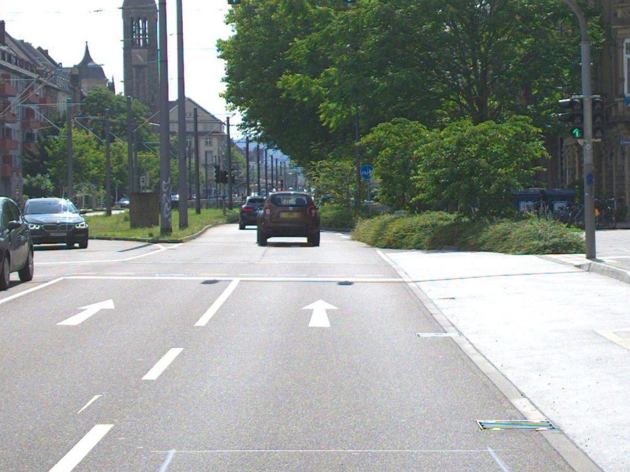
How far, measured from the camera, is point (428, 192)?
5274 cm

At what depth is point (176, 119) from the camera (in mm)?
56956

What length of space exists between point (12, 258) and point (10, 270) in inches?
9.6

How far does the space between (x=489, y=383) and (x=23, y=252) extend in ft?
48.7

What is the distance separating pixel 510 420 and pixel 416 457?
189 cm

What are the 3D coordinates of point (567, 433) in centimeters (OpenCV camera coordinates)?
(163, 127, 1155)

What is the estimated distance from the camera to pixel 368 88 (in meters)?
73.9

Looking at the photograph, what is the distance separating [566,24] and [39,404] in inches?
2638

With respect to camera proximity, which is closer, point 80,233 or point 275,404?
point 275,404

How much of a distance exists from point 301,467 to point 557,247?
2917 centimetres

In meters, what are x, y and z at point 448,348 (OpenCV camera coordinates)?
(1.35, 1.14, 18.22)

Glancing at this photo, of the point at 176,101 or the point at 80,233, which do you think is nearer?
the point at 80,233

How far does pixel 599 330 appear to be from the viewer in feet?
63.5

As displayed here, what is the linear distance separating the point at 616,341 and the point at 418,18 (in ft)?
187

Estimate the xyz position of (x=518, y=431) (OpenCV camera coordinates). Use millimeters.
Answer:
(1340, 1285, 11805)

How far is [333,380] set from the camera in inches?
592

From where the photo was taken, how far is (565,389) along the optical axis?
1409 centimetres

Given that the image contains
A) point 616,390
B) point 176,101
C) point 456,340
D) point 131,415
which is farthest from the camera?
point 176,101

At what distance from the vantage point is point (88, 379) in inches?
593

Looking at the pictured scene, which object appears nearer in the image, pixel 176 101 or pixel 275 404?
pixel 275 404

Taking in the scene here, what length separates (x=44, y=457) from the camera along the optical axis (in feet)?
34.7

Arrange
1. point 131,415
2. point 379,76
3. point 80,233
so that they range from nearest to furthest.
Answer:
point 131,415 → point 80,233 → point 379,76

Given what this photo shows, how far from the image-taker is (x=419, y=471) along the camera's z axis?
10057mm
